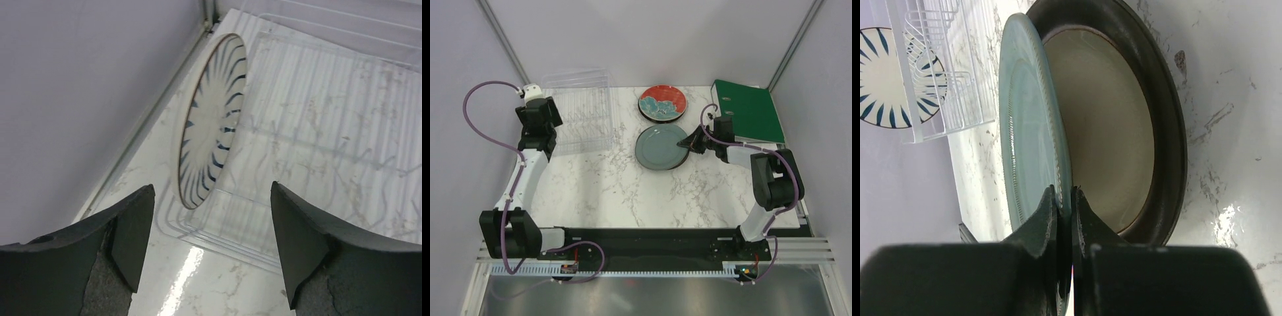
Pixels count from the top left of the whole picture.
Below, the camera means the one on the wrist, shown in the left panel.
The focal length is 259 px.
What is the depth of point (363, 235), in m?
0.076
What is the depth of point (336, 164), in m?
0.393
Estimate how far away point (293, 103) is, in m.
0.432
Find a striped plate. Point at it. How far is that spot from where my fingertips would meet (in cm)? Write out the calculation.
Where the fingertips would meet: pixel (211, 191), depth: about 14.9 cm
Striped plate: pixel (211, 118), depth: about 31.5 cm
Forward = object depth - fingertip depth = 31.5 - 14.9 = 16.6 cm
Right of the fingertips: about -0.3 cm
Down from the fingertips: about -6.7 cm
Straight-line distance = sqrt(forward^2 + right^2 + down^2) = sqrt(16.6^2 + (-0.3)^2 + (-6.7)^2) = 17.9 cm
